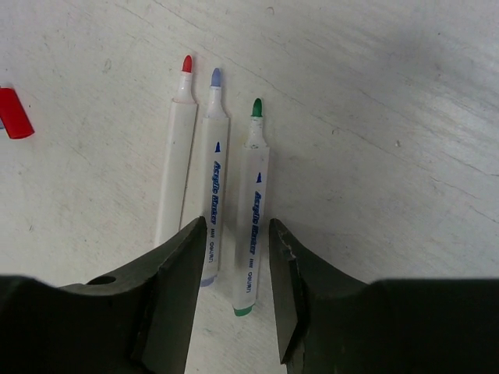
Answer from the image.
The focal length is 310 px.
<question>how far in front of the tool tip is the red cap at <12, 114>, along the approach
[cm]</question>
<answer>The red cap at <12, 114> is 7.5 cm ahead.</answer>
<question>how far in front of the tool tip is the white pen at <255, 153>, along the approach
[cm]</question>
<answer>The white pen at <255, 153> is 1.6 cm ahead.</answer>
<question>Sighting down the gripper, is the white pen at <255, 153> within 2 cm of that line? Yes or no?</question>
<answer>no</answer>
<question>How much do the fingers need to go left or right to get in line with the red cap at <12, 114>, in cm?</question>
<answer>Just about 14.3 cm to the left.</answer>
